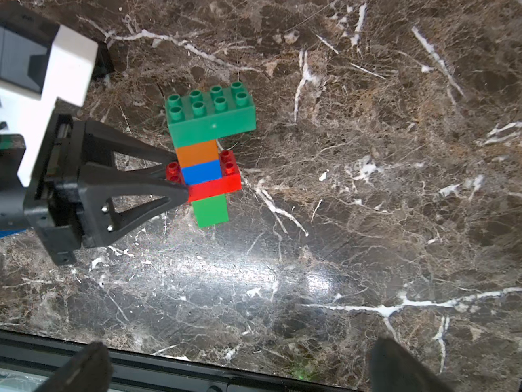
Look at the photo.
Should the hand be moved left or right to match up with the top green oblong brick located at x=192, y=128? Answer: left
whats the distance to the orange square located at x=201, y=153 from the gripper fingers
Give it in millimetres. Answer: 149 millimetres
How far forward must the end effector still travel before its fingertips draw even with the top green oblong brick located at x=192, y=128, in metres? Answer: 0.135 metres
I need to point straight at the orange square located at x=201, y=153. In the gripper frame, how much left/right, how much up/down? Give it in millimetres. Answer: left 34 millimetres, up 23 millimetres
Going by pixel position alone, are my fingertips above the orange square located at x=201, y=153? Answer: no
